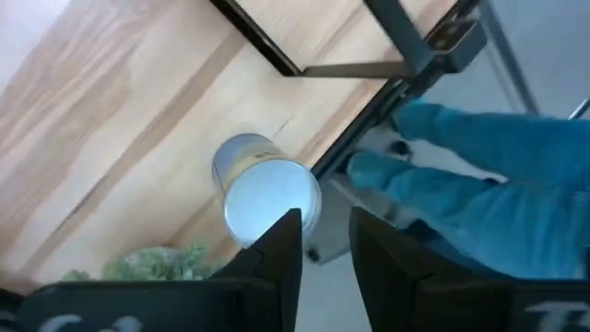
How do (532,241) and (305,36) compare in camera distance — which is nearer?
(305,36)

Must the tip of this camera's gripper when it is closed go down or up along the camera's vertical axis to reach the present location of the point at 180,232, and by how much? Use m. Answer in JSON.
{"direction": "down", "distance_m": 0.043}

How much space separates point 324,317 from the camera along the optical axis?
155.8 centimetres

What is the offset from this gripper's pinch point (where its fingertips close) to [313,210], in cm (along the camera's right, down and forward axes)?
(0.1, 1.0, 10.3)

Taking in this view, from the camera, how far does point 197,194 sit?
283 millimetres

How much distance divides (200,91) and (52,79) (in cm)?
10.6

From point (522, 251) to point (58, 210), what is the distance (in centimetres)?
74.3

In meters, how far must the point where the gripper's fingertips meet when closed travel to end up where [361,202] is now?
1.29

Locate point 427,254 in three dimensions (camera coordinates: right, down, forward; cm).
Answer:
(3.0, 2.0, 6.9)

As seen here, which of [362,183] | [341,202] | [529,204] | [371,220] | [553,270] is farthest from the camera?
[341,202]

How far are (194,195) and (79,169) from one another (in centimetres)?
9.4

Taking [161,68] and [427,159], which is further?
[427,159]

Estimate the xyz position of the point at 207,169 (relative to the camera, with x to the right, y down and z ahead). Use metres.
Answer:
(-0.084, 0.000, 0.280)

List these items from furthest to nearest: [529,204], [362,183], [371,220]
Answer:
[362,183] > [529,204] > [371,220]

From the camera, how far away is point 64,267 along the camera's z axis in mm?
261

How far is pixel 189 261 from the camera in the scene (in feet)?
0.70

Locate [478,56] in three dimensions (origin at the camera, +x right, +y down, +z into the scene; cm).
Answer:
(87.5, -54.4, 143.1)

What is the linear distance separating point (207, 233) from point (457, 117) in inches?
33.88

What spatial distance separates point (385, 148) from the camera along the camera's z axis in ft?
4.31

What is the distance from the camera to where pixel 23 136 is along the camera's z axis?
0.22 meters

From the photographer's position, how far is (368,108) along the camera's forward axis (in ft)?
1.05

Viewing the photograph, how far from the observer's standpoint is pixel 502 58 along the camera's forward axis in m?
1.49

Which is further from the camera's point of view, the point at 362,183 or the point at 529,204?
the point at 362,183

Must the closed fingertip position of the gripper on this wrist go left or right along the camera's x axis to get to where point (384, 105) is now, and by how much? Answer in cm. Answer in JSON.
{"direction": "right", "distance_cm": 8.4}

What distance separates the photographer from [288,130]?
29.6 cm

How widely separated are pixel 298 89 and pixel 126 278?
0.21m

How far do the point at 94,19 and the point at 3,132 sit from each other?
0.354 ft
